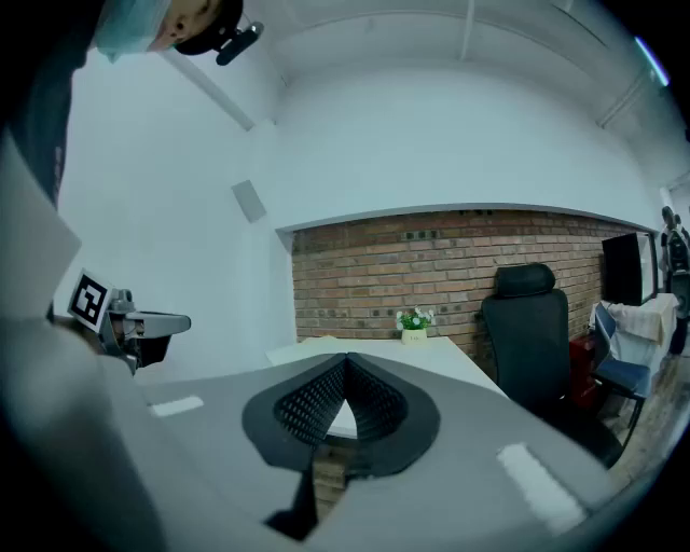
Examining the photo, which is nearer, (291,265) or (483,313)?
(483,313)

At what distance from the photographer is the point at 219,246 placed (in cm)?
66.6

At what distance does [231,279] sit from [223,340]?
297 millimetres

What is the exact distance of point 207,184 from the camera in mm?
590

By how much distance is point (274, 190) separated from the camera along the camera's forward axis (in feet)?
2.961

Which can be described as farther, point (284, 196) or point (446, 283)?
point (284, 196)

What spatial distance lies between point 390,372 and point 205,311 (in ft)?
2.689

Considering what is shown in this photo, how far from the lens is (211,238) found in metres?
0.629

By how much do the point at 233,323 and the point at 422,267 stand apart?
1010 millimetres

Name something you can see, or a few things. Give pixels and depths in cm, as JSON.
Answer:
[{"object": "table", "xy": [432, 346], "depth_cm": 67.3}]

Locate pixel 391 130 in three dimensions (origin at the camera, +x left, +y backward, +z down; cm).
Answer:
(-24.9, -74.0, -81.4)

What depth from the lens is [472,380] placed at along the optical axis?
1.217ft

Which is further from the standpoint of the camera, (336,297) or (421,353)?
(336,297)

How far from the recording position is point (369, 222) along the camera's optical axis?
0.904 m

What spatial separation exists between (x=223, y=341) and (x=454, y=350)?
3.423 ft

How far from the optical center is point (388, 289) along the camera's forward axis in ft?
2.816

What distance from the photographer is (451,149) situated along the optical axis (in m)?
0.660

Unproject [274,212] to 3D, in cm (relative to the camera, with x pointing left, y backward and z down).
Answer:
(43.9, -88.8, -35.9)
